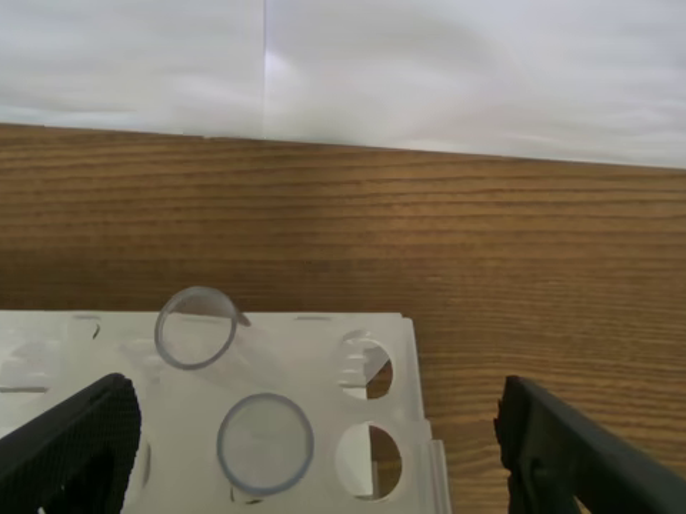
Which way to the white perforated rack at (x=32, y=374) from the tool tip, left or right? left
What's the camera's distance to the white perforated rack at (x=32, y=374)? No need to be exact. 12 cm
